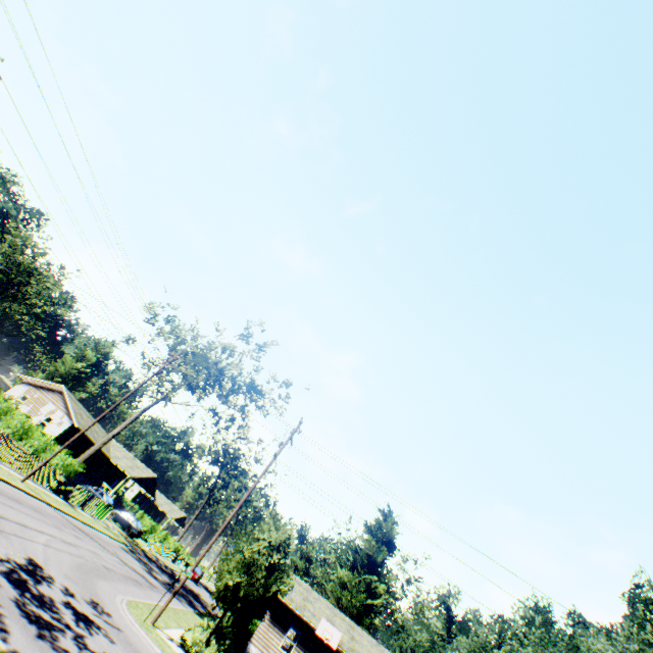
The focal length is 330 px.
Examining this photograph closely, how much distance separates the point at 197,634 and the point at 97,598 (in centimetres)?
583

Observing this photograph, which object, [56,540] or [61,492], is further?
[61,492]

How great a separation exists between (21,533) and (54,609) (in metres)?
5.10

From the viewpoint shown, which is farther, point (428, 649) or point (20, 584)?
point (428, 649)

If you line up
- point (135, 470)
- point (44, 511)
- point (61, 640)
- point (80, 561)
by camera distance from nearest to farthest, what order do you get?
point (61, 640) → point (80, 561) → point (44, 511) → point (135, 470)

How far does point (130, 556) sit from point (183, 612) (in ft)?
24.1

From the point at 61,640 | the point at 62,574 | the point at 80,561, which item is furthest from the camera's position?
the point at 80,561

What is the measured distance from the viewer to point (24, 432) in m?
26.7

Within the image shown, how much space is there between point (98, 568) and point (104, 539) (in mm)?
10467

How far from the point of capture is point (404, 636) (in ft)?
205

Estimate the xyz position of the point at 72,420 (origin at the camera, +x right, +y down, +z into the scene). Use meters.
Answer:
(-30.38, 11.31, 39.12)

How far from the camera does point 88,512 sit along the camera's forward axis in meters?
28.6

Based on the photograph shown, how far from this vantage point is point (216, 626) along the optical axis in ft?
51.6

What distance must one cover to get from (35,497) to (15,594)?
14372 mm

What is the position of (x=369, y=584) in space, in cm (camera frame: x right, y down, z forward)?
(497, 2954, 3744)

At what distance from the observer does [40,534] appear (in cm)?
1401

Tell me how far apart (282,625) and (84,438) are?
32.8 meters

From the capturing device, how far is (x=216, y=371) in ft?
104

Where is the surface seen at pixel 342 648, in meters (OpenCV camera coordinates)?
(1.17, 23.91, 24.25)

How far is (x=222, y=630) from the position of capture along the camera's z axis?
17375 millimetres

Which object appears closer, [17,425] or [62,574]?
[62,574]

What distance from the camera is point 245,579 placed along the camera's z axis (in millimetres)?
16609

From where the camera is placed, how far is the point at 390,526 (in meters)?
40.9
